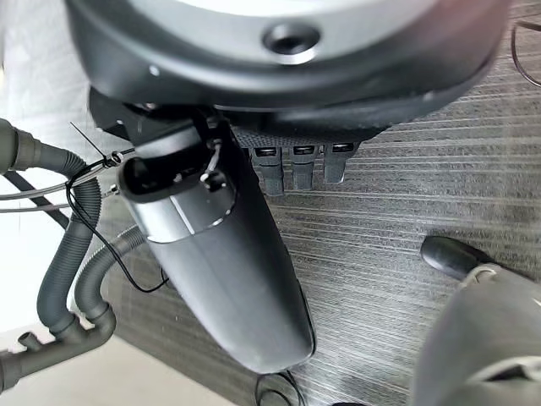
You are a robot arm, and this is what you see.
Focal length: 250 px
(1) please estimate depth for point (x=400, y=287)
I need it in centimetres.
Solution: Approximately 54.6 centimetres.
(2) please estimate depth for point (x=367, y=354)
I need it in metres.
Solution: Looks like 0.583 metres.
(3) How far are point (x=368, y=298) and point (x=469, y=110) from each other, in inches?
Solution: About 16.8 inches apart.
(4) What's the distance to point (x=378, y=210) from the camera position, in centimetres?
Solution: Close to 55.9 centimetres.
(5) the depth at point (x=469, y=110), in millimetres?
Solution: Estimated at 475 millimetres.
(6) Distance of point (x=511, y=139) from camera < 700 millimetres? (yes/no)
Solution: yes
